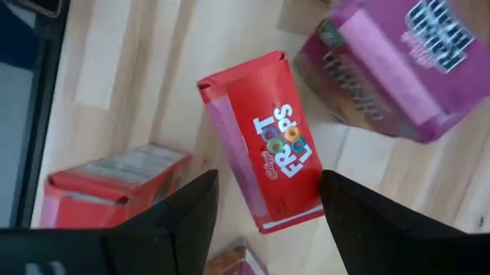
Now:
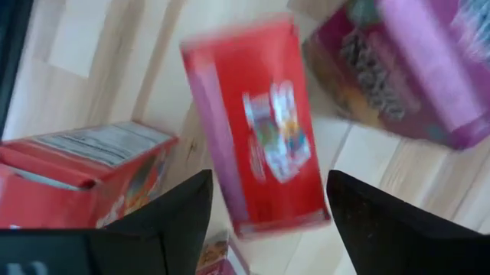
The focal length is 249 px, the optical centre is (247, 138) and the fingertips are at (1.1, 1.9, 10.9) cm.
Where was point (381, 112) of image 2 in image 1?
[366, 116]
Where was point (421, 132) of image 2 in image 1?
[398, 131]
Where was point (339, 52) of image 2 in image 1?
[322, 69]
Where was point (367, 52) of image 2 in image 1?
[343, 68]
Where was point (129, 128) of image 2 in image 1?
[148, 151]
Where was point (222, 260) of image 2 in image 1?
[241, 263]
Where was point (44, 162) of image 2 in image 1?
[87, 185]
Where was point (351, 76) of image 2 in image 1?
[336, 87]
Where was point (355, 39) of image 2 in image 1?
[332, 58]
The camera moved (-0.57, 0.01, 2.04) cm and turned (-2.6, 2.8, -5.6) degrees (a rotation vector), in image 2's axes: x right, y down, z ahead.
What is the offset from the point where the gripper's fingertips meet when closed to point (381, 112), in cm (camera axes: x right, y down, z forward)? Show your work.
Match in image 1: (366, 116)
Lens distortion: small
With the camera's turn undone = (366, 116) rotated by (2.6, -2.8, 5.6) degrees = (354, 116)
Shift in x = 354 - 381 = -27 px
Pixels from centre = 354 - 247 = 107 px
Depth = (focal length * move right - pixels from centre * move ahead) / shift = (249 * (-0.57) - 107 * 2.04) / (-27) = (-141.93 - 218.28) / (-27) = -360.21 / (-27) = 13.3 cm
Right of the camera = (x - centre x) * depth / focal length = (381 - 247) * 13.3 / 249 = 7.2 cm
Down from the camera = (y - centre y) * depth / focal length = (112 - 138) * 13.3 / 249 = -1.4 cm
Offset = (right, down, depth) - fingertips = (7.2, -1.4, 13.3) - (1.1, 1.9, 10.9) = (6.1, -3.3, 2.4) cm
Between the fingers? no
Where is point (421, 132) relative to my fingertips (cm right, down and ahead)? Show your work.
Match in image 1: (398, 131)
Lens distortion: small
With the camera's turn undone = (398, 131) rotated by (2.6, -2.8, 5.6) degrees = (382, 134)
Shift in x = 382 - 421 = -39 px
Pixels from centre = 382 - 247 = 135 px
Depth = (focal length * move right - pixels from centre * move ahead) / shift = (249 * (-0.57) - 135 * 2.04) / (-39) = (-141.93 - 275.4) / (-39) = -417.33 / (-39) = 10.7 cm
Right of the camera = (x - centre x) * depth / focal length = (421 - 247) * 10.7 / 249 = 7.5 cm
Down from the camera = (y - centre y) * depth / focal length = (132 - 138) * 10.7 / 249 = -0.3 cm
Offset = (right, down, depth) - fingertips = (7.5, -0.3, 10.7) - (1.1, 1.9, 10.9) = (6.4, -2.2, -0.2) cm
Between the fingers? no
